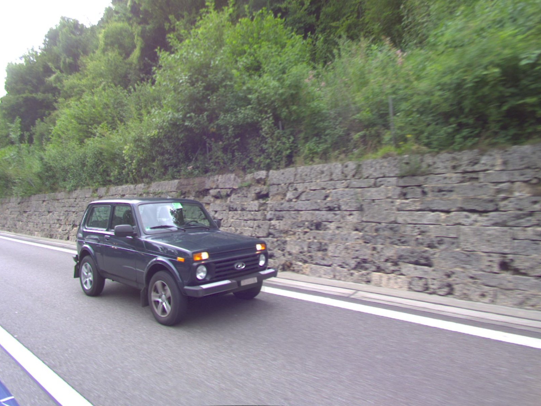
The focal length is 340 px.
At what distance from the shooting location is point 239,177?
333 inches

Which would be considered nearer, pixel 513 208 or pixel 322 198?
pixel 513 208

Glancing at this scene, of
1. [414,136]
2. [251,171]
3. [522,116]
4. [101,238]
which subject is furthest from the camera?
[251,171]

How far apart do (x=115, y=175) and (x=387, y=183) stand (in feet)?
34.4

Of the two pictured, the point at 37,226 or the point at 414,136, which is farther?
the point at 37,226

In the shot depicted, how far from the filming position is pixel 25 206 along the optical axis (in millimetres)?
19505

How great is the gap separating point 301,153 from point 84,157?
1122 cm

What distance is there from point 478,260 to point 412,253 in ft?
2.90

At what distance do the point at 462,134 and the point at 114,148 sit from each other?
11591mm

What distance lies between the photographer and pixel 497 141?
5.42 metres

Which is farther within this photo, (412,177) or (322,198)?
(322,198)

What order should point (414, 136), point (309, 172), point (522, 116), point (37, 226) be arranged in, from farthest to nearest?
point (37, 226) → point (309, 172) → point (414, 136) → point (522, 116)

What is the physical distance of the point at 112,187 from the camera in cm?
1256

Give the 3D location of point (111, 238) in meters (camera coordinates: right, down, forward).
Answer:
(-2.42, 0.52, 4.99)

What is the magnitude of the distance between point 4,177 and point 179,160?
20830 millimetres

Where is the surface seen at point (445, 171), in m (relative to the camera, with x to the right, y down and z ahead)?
(2.81, -0.50, 5.63)

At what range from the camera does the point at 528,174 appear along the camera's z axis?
4.94 meters

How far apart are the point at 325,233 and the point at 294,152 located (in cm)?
247

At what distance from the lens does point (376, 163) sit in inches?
250

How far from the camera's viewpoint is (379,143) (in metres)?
7.51

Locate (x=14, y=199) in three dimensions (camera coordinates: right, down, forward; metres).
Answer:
(-17.38, -0.25, 21.74)

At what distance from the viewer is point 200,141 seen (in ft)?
34.2

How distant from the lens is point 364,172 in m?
6.44
